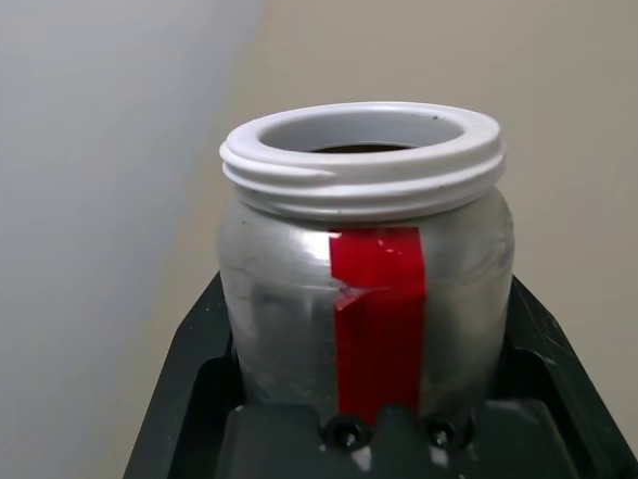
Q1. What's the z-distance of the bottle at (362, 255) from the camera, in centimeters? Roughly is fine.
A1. 6 centimeters

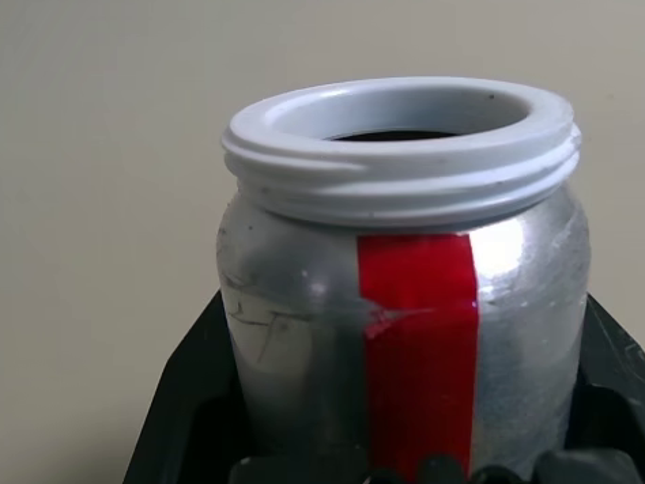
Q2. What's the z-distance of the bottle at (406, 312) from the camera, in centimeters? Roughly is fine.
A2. 6 centimeters

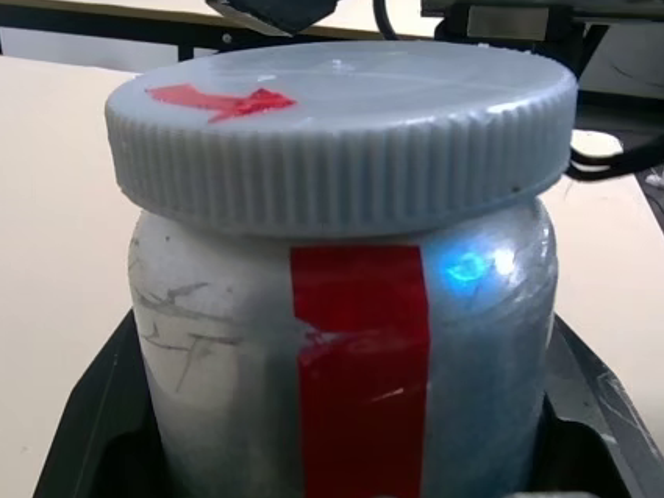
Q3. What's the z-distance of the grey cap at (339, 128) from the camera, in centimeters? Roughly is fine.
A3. 6 centimeters

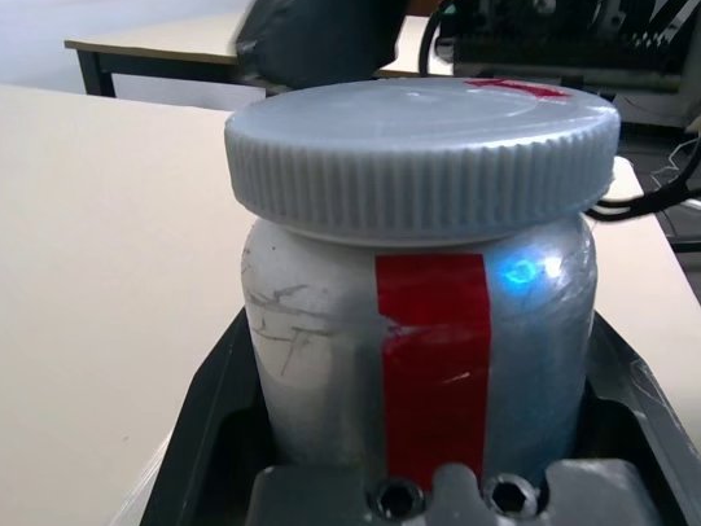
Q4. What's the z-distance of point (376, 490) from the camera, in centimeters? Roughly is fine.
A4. 6 centimeters

